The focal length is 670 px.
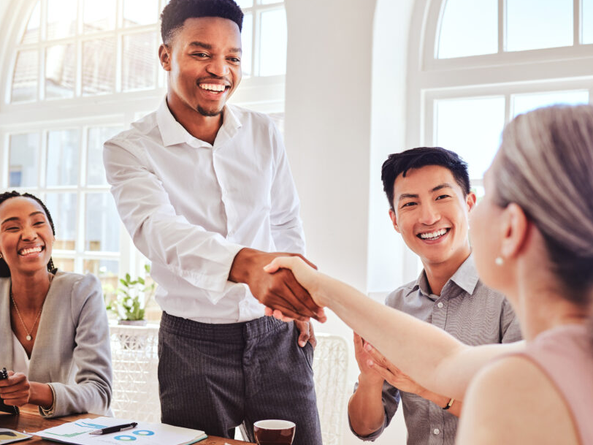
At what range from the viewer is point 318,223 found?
3.05 meters

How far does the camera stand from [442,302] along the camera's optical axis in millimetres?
1869

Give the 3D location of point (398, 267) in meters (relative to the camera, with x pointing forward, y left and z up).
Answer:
(3.23, -0.49, -0.21)

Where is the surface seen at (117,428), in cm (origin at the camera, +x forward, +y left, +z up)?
(159, 42, -49)

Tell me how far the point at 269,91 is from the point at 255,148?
5.15 feet

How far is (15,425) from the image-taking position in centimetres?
170

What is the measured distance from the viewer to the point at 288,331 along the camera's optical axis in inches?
74.9

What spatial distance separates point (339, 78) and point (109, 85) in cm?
185

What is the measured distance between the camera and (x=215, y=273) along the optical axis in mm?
1620

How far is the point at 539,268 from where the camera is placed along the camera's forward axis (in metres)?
0.67

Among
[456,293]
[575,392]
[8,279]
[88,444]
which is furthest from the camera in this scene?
[8,279]

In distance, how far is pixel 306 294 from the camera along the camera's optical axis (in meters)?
1.50

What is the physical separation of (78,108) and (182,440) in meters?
3.29

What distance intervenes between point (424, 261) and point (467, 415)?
1349 mm

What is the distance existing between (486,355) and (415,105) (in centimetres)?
237

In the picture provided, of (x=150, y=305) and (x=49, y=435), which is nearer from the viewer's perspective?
(x=49, y=435)

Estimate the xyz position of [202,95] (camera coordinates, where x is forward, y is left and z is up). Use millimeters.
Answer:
(1954, 271, 368)

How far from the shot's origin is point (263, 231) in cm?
205

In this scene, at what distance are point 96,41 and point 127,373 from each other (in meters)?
2.32

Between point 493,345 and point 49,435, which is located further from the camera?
point 49,435

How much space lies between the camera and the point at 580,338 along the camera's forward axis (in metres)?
0.63

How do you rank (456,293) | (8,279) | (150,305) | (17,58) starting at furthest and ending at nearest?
(17,58) > (150,305) > (8,279) > (456,293)
